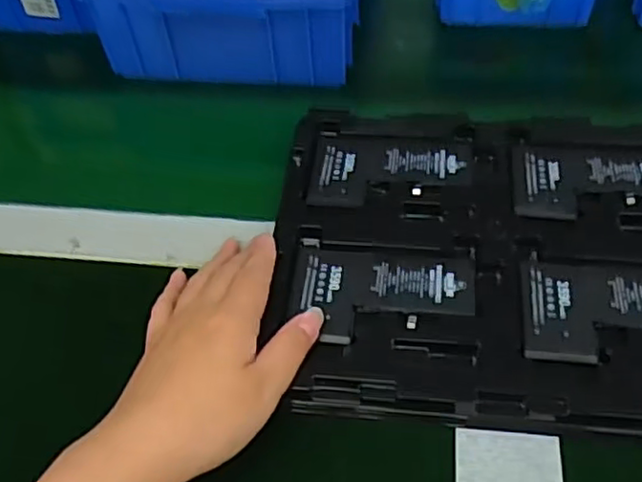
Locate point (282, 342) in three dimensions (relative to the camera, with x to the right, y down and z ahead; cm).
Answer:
(-1.9, 5.1, 33.4)

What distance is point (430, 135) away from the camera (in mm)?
457

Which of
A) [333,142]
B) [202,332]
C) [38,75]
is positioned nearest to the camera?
[202,332]

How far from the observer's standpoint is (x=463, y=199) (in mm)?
413

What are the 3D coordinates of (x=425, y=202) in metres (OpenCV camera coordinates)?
(0.065, -0.024, 0.415)

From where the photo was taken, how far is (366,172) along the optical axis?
437 millimetres

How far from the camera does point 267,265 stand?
37.7cm

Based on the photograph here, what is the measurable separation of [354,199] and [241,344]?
13.9 cm

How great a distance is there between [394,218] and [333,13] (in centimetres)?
16.7

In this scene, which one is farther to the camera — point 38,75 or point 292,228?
point 38,75

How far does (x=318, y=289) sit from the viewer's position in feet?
1.24

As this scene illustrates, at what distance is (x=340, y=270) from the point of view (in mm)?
386

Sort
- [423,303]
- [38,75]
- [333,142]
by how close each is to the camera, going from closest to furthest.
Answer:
1. [423,303]
2. [333,142]
3. [38,75]

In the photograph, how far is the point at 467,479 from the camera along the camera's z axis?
322 mm

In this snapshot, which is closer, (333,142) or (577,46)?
(333,142)

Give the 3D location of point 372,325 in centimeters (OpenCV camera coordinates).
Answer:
(2.8, 4.6, 36.0)

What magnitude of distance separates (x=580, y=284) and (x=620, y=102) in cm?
28.9

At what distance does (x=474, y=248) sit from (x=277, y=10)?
230mm

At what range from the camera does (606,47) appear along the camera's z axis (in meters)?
0.57

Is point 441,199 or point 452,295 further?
point 441,199

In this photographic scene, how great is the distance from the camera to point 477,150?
44.2 cm

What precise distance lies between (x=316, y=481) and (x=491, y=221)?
0.19m

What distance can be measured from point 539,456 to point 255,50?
349mm
